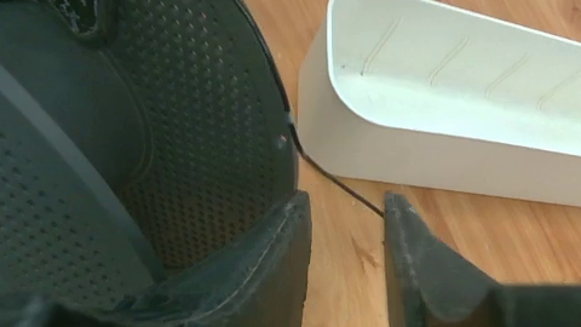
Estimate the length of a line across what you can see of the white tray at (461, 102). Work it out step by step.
Actual size: about 12.1 cm
Edge pixels: (497, 195), (543, 33)
Apparent size = sqrt((543 - 497)^2 + (195 - 33)^2) = 168 px
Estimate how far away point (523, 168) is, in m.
0.342
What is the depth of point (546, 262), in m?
0.384
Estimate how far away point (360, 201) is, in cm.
34.4
